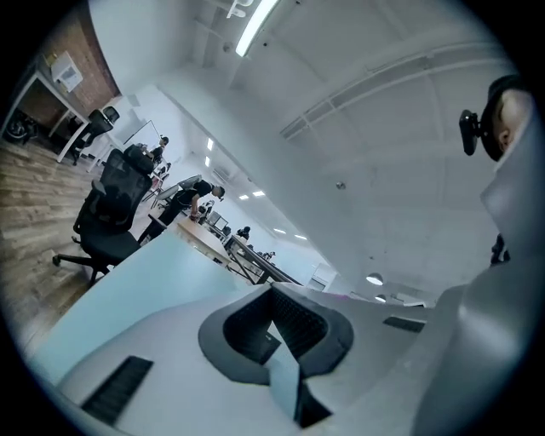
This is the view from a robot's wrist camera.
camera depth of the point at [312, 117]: 2.04 metres
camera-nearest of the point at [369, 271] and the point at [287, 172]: The point at [287, 172]
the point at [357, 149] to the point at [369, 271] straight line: 4.52 metres
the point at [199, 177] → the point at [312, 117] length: 2.36 metres
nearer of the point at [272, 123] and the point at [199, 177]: The point at [199, 177]
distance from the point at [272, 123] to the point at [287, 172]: 1.24 metres
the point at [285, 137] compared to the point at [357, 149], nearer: The point at [357, 149]
